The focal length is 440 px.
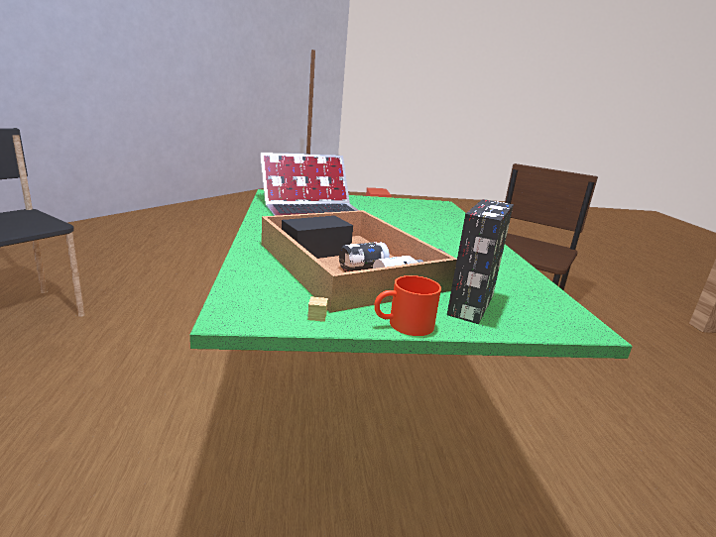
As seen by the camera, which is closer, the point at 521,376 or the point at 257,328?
the point at 257,328

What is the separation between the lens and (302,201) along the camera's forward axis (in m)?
1.536

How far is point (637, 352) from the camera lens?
2.362 m

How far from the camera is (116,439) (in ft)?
4.843

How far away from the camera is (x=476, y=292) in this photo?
0.830m

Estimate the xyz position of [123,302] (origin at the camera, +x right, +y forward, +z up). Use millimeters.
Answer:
(-1244, 2338, -181)

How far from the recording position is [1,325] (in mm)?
2032

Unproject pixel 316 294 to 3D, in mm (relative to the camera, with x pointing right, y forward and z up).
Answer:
(-81, 881, -52)

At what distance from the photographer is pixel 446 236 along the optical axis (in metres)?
1.368

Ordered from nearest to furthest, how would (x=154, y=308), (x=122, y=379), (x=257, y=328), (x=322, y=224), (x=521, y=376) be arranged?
1. (x=257, y=328)
2. (x=322, y=224)
3. (x=122, y=379)
4. (x=521, y=376)
5. (x=154, y=308)

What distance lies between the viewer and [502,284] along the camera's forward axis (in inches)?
41.06

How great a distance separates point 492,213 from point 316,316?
1.209ft

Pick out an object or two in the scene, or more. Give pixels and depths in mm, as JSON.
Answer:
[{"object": "box", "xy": [479, 260], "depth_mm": 809}, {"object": "jar", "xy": [361, 256], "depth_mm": 992}, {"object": "mug", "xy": [412, 306], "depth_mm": 765}]

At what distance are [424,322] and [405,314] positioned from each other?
0.123 feet

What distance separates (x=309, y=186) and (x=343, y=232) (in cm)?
52.0

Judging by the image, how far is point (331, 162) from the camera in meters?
1.608

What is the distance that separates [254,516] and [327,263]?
0.780 metres

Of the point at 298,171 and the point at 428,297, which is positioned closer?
the point at 428,297
